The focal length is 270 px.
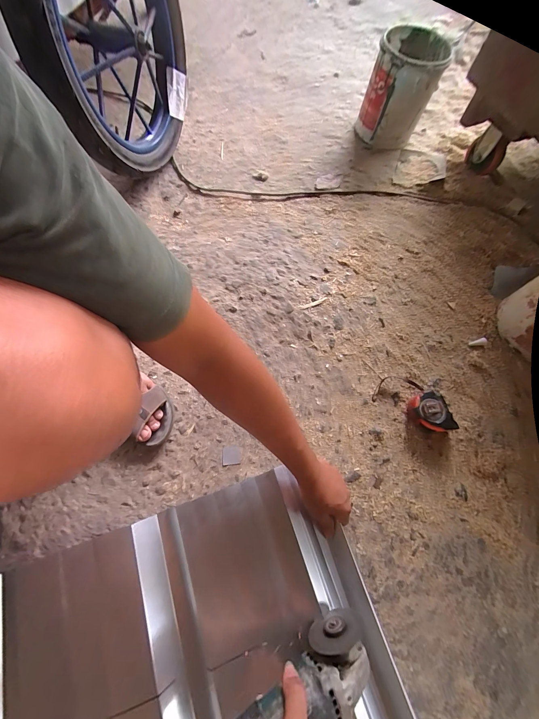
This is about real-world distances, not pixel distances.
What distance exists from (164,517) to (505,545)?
59.2cm

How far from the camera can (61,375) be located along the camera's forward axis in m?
0.12

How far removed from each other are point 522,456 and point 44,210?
29.62 inches

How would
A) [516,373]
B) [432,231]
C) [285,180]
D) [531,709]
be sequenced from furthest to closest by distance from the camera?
1. [285,180]
2. [432,231]
3. [516,373]
4. [531,709]

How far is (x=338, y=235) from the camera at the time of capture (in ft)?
2.29

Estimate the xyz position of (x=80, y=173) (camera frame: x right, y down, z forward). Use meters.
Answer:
(-0.103, -0.101, 0.148)

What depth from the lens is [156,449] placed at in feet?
1.69

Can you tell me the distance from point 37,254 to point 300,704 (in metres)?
0.49

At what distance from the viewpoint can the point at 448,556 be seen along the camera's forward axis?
18.30 inches

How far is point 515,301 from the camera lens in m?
0.56

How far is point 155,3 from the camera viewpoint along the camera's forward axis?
2.257ft

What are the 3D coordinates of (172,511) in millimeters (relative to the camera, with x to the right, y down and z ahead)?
(-172, 268, 479)

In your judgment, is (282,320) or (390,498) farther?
(282,320)

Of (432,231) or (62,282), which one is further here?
(432,231)

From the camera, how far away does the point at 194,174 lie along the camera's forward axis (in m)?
0.80

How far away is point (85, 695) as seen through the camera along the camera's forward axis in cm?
37.9

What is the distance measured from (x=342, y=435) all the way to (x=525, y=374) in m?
0.41

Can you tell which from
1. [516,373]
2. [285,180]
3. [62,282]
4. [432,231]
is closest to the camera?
[62,282]

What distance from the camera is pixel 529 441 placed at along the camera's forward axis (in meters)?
0.53

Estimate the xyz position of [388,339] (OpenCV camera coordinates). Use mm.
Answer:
(264, -43, 599)

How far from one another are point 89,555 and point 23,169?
529mm

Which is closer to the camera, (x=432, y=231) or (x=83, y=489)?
(x=83, y=489)

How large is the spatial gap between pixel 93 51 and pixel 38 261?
0.84 m
